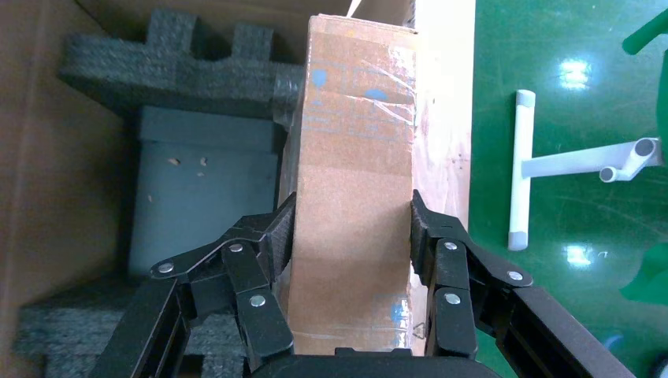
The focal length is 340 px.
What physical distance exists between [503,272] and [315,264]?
0.070m

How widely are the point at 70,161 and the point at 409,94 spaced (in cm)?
36.6

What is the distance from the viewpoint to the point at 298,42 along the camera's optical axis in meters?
0.398

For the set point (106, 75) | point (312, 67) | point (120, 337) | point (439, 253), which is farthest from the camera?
point (106, 75)

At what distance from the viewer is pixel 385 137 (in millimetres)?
152

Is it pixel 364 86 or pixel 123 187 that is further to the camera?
pixel 123 187

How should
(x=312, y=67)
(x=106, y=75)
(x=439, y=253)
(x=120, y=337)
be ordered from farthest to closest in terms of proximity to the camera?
(x=106, y=75), (x=312, y=67), (x=439, y=253), (x=120, y=337)

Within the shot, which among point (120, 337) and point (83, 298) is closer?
point (120, 337)

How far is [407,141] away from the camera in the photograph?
15.3cm

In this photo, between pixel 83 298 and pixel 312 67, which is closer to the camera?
pixel 312 67

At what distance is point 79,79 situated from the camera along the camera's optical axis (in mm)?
338

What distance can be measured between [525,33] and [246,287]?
0.473m

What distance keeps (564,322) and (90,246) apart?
1.475 feet

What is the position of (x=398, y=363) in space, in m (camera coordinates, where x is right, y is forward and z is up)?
(0.013, 0.071, -0.036)

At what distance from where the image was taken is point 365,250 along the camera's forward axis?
14.4cm

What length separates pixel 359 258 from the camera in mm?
143

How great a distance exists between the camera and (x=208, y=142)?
429 millimetres

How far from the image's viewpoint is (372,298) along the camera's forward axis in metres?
0.142

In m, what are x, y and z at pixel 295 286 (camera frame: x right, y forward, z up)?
(-0.016, 0.138, -0.038)

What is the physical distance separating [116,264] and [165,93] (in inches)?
8.81

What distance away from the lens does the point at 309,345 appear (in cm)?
13.6

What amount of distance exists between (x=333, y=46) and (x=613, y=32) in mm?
483

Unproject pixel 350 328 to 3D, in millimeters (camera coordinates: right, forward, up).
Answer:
(6, 139, -55)
